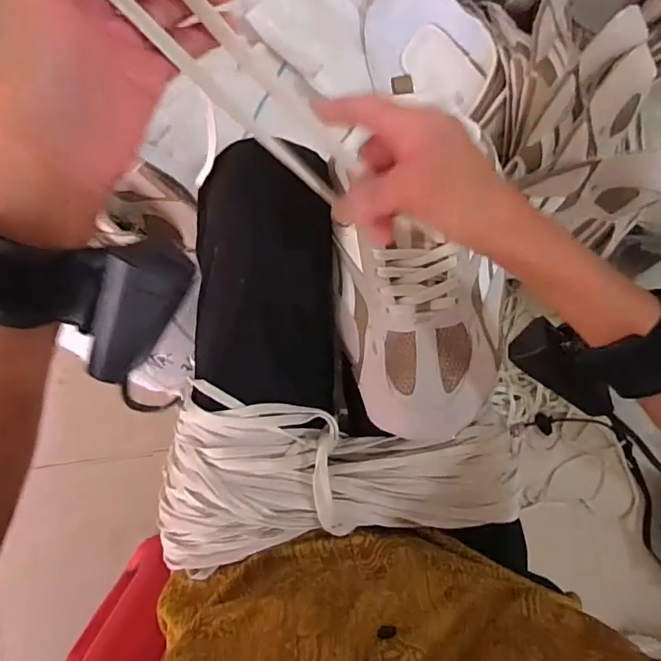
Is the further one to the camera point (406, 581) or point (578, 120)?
point (578, 120)

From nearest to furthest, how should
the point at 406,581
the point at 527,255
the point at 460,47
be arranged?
1. the point at 527,255
2. the point at 406,581
3. the point at 460,47

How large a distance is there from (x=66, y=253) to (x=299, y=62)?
2.133 ft

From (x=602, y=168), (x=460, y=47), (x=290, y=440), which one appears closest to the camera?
(x=290, y=440)

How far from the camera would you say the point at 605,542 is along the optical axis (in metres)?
0.793

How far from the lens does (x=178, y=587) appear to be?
15.81 inches

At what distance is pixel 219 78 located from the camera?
25.4 centimetres

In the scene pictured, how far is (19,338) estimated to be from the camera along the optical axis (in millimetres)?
214

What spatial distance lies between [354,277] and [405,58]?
1.742ft

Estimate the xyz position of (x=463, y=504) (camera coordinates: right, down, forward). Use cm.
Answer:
(10.5, 13.7, 39.9)

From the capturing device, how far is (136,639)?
0.540 meters

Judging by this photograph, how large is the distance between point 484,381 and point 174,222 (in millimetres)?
423

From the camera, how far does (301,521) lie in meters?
0.398

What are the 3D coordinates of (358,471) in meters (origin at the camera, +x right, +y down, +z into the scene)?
(0.023, 0.112, 0.402)

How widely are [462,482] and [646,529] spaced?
0.560m

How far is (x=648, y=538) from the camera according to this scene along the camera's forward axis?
0.769 m

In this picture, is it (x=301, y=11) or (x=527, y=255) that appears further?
(x=301, y=11)

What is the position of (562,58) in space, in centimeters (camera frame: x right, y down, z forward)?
(29.6, -34.6, 64.5)

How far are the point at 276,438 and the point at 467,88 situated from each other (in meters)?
0.598

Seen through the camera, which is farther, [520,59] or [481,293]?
[520,59]

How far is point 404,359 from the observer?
0.382 m

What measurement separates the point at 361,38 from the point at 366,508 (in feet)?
2.253

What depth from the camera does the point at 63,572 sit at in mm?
734
